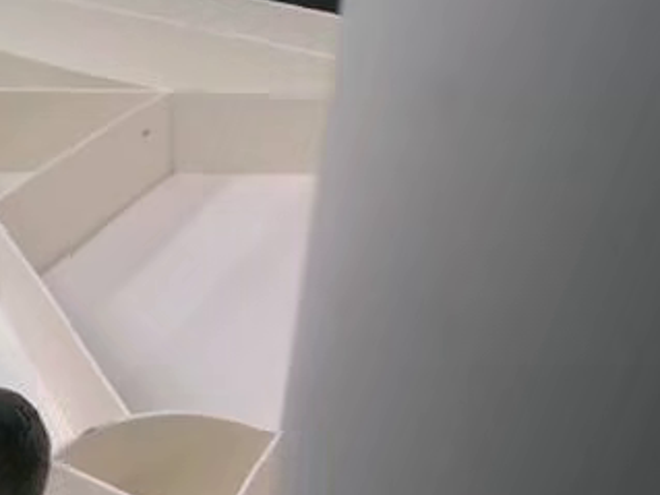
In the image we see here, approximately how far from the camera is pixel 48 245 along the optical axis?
22.8 centimetres

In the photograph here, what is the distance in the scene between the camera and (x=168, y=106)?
27.9 cm

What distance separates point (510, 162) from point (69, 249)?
0.649 ft

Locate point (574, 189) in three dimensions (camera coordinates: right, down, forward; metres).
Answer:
(0.014, -0.003, 0.051)

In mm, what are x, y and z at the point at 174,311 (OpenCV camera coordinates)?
(-42, 17, 221)

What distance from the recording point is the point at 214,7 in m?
0.30

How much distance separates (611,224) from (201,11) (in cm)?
27.5

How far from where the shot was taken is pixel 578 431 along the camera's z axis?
0.06m

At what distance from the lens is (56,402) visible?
179mm

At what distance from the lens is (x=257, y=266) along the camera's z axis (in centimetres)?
24.7

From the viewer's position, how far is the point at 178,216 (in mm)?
263

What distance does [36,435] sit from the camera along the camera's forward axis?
0.09 metres

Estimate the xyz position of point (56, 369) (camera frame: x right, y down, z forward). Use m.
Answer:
(-0.061, 0.027, 0.181)

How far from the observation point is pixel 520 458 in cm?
7.4
